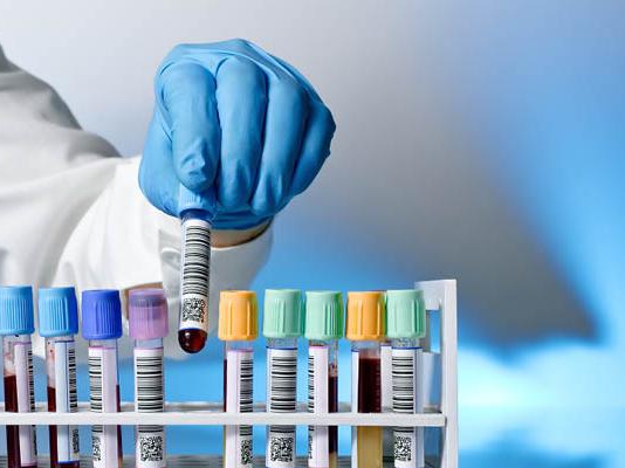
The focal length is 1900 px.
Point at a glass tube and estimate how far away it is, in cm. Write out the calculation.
Position in the image: (194, 280)
Edges: (192, 352), (197, 210)
Size in pixels = √((197 - 192)² + (352 - 210)²) = 142 px
True size ≈ 6.1 cm
Depth = focal length × true size / size in pixels = 1900 × 6.1 / 142 = 81.6 cm
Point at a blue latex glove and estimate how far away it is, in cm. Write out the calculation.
Position in the image: (232, 133)
Edges: (141, 164), (321, 103)
Size in pixels = √((321 - 141)² + (164 - 103)²) = 190 px
True size ≈ 8.8 cm
Depth = focal length × true size / size in pixels = 1900 × 8.8 / 190 = 88.0 cm
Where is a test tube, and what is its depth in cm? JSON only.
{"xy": [61, 373], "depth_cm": 84.2}
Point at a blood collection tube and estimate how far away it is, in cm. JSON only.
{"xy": [18, 373], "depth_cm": 84.6}
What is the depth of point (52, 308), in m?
0.84
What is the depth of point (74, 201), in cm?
105.8
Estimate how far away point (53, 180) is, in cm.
105.9
